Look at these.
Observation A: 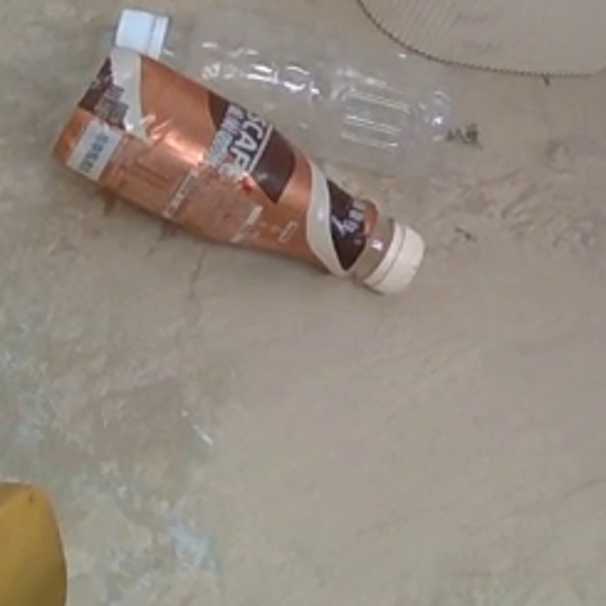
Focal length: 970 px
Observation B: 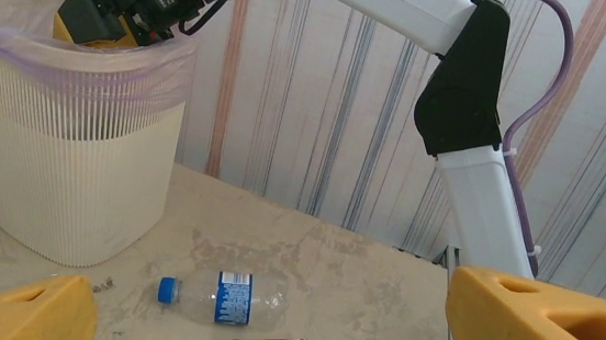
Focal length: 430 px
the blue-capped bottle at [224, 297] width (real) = 2.4 in
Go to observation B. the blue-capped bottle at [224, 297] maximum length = 6.1 in
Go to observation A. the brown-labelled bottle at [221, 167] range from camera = 15.7 in
